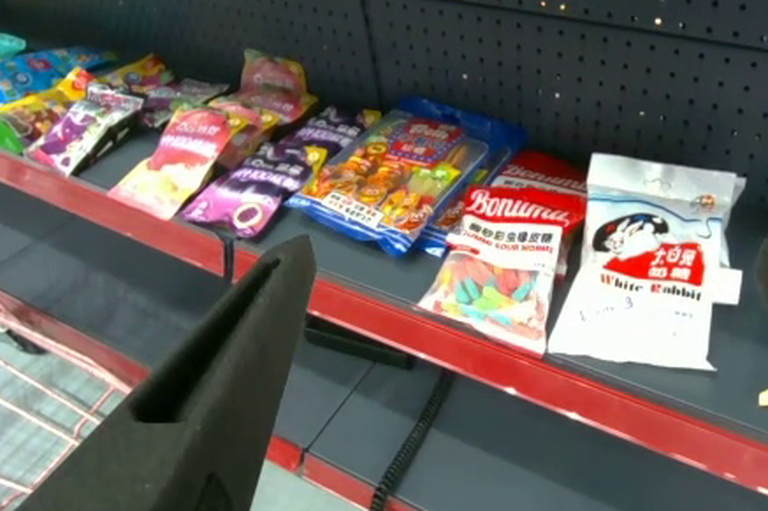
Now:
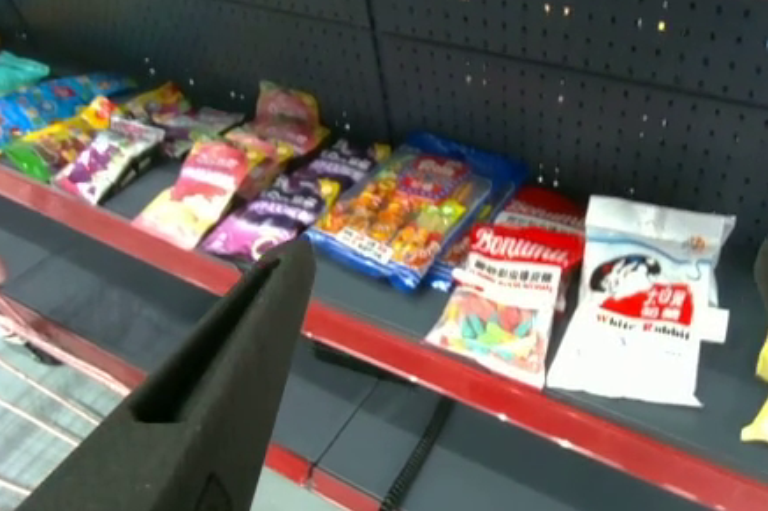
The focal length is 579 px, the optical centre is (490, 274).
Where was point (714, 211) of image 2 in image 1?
[723, 169]
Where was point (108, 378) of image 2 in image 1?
[92, 365]
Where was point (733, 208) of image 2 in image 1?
[743, 166]
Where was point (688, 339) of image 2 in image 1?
[699, 300]
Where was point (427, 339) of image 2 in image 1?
[420, 305]
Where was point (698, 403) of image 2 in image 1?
[711, 367]
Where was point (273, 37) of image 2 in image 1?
[256, 0]
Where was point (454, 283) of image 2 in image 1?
[448, 247]
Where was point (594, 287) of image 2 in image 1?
[598, 247]
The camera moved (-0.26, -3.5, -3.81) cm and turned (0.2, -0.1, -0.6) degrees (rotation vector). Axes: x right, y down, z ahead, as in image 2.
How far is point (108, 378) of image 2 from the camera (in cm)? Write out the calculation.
Same point in image 1: (92, 365)
Lens distortion: small
Corrected for the turn = (92, 365) rotated by (-0.2, 0.1, 0.6) degrees = (92, 363)
Parallax in x = 92 - 108 = -16 px
Pixels from centre = 92 - 490 = -398 px
Depth = (focal length * move right - pixels from centre * move ahead) / parallax = (579 * (-0.26) - (-398) * (-3.81)) / (-16) = (-150.54 - 1516.38) / (-16) = -1666.92 / (-16) = 104.2 cm
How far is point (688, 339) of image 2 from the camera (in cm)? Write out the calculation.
Same point in image 1: (699, 300)
Lens distortion: small
Corrected for the turn = (699, 300) rotated by (-0.2, 0.1, 0.6) degrees = (700, 304)
Parallax in y = 304 - 339 = -35 px
Pixels from centre = 304 - 274 = 30 px
Depth = (focal length * move down - pixels from centre * move ahead) / parallax = (579 * (-3.5) - 30 * (-3.81)) / (-35) = (-2026.5 - (-114.3)) / (-35) = -1912.2 / (-35) = 54.6 cm
